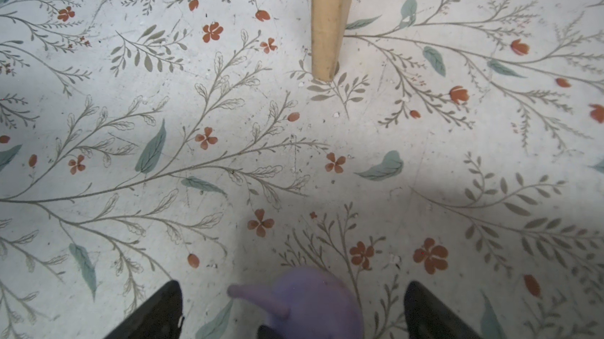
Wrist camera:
> sideways and vertical correction to aim the gripper at the shelf leg located at 331,14? Round it.
Right by 2 centimeters, up by 9 centimeters
> How much further along its pointing direction must the tool tip go to reach the level of the shelf leg located at 331,14? Round it.
6 centimeters
> How far from the camera would you say the lilac-backed figurine located at 308,312 is? Round it.
8 centimeters
